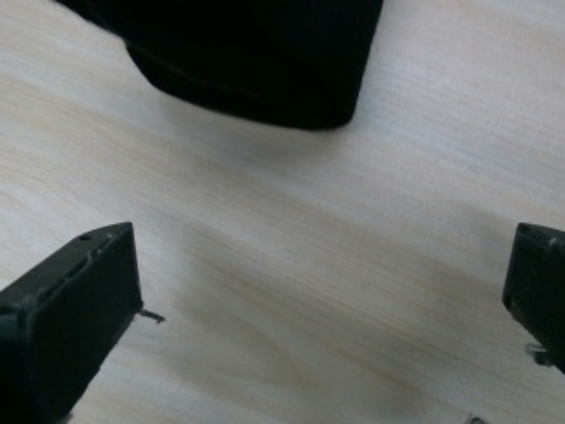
[request] Find out if the spot at (276, 327) is farther than 7 cm from the camera
True or false?
[reply] true
[request] Any idea how far the spot at (225, 244) is from the spot at (281, 113)?
[reply] Approximately 4.4 cm.
[request] Report the depth value at the spot at (505, 241).
[reply] It's roughly 11.2 cm from the lens.
[request] Please compare the spot at (80, 241) and the spot at (380, 166) and say which is nearer to the camera.
[reply] Looks like the spot at (80, 241).
[request] Does the spot at (281, 113) lie beyond 27 cm of the camera? True or false?
[reply] false
[request] Taking 5 cm as the threshold, is the spot at (225, 244) beyond it from the camera? True or false?
[reply] true
